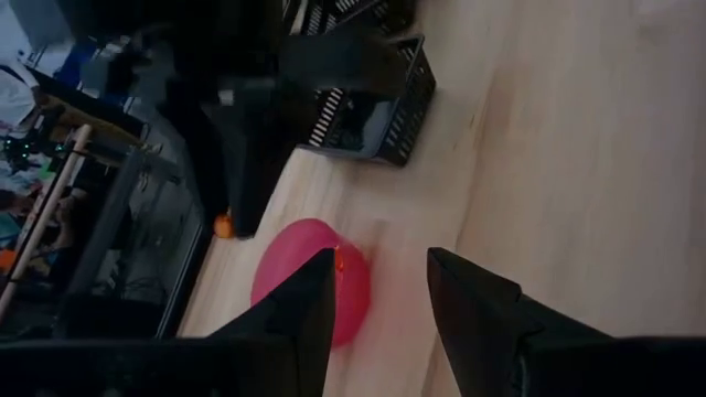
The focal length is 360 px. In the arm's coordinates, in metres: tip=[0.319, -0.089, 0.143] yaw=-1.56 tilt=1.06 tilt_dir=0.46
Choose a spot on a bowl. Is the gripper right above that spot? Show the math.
Bowl: pixel (291, 251)
Spot straight below the gripper: (531, 339)
Offset right in the image ≈ -0.180 m
Offset up in the image ≈ 0.093 m
Image right, in the arm's axes = (cos(yaw), sin(yaw)) = (cos(-1.56), sin(-1.56)) = (0.011, -1.000)
Image up, in the arm's axes = (-sin(yaw), cos(yaw)) = (1.000, 0.011)
Move = offset right * image right + offset up * image up = -0.180 * (0.011, -1.000) + 0.093 * (1.000, 0.011) = (0.091, 0.181) m
New position = tip + move = (0.319, -0.089) + (0.091, 0.181) = (0.410, 0.092) m
Distance to move = sqrt(0.091^2 + 0.181^2) = 0.203 m
Lined up (within 0.02 m)? 0.203 >= 0.02, so no
